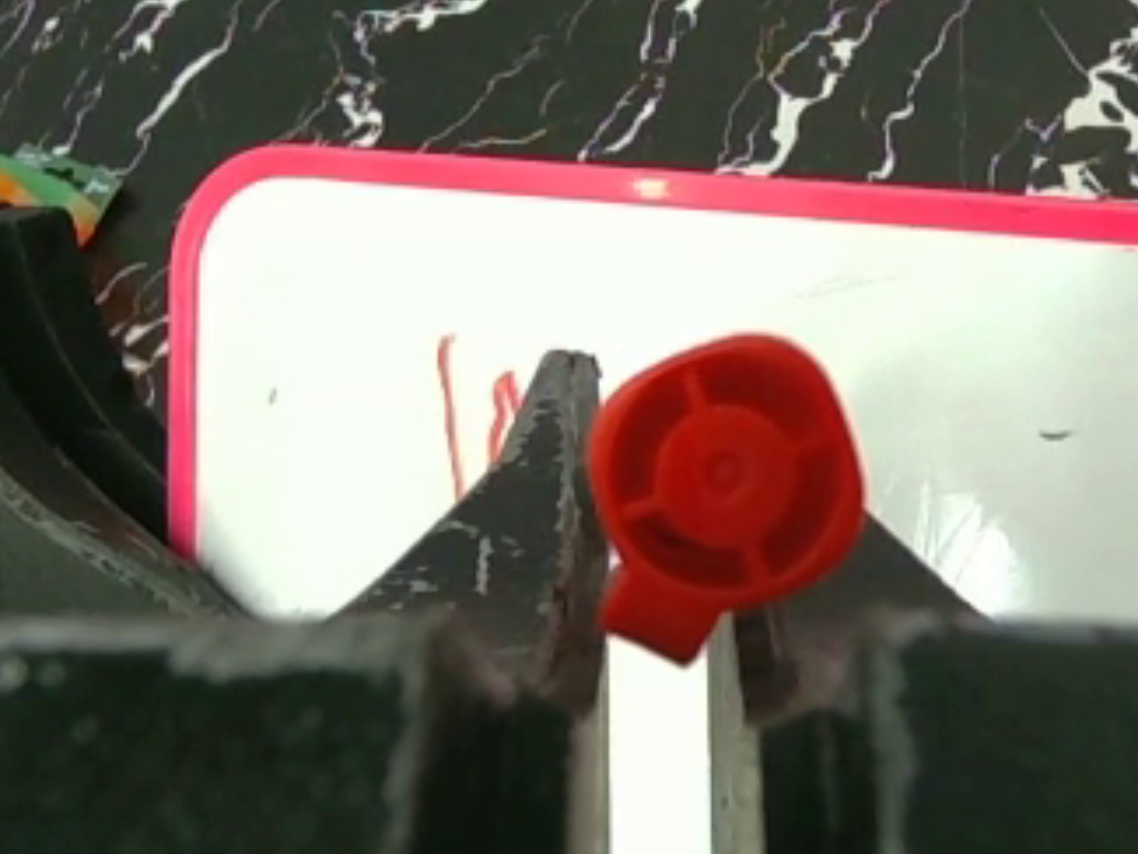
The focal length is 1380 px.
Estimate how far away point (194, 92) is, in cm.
55.1
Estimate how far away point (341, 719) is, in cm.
3.7
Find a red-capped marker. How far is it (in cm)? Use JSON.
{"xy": [726, 470], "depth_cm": 8.3}
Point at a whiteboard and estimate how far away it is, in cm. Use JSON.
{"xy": [1132, 411], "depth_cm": 20.2}
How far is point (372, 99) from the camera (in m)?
0.522
